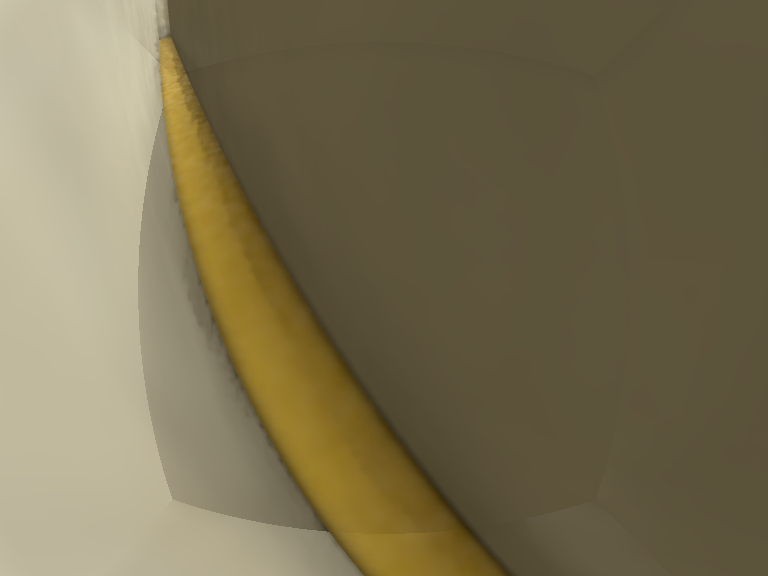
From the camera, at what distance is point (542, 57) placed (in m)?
0.093

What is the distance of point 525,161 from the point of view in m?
0.128

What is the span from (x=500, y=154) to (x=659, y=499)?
23.1 centimetres

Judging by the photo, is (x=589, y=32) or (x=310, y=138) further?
(x=310, y=138)

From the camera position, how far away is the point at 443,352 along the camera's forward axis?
26.6 centimetres

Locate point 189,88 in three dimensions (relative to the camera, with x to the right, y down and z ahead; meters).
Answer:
(-1.190, -1.221, 1.381)

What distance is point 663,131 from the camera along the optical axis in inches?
2.72

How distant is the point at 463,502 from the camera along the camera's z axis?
395 mm

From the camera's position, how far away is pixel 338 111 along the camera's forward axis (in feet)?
0.789

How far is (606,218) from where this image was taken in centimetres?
10.6

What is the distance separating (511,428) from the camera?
0.223m

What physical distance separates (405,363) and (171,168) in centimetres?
104.8

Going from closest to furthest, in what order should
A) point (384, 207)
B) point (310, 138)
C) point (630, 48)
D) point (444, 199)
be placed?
point (630, 48)
point (444, 199)
point (384, 207)
point (310, 138)

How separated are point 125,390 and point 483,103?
214 millimetres

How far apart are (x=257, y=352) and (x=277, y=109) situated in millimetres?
446

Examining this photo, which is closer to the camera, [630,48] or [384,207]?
[630,48]

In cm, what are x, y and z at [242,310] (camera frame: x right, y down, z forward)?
(-30.7, 4.9, 63.1)

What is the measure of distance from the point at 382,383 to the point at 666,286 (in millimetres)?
408

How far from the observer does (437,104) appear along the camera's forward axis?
154mm

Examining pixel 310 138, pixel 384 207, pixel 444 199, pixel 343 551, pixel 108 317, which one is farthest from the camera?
pixel 343 551

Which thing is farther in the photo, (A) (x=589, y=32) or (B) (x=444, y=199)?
(B) (x=444, y=199)

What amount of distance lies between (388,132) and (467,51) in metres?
0.090

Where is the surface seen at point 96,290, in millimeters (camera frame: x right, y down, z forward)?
(-139, 1, 106)
